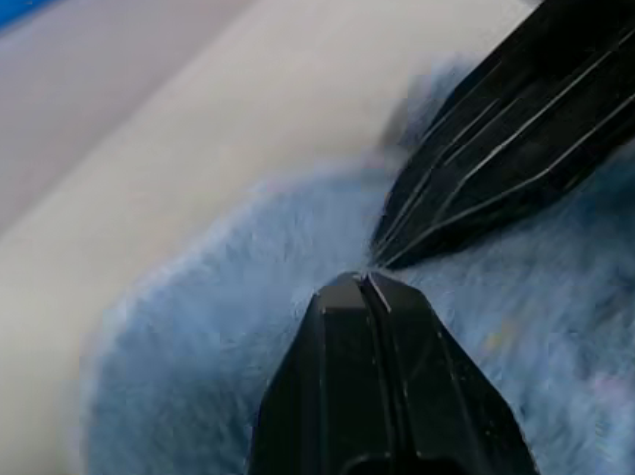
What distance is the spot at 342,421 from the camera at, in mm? 61
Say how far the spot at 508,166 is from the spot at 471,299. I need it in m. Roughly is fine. 0.03
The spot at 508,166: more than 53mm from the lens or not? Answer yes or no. yes
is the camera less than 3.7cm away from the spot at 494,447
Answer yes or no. no
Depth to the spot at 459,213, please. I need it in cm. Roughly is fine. 12
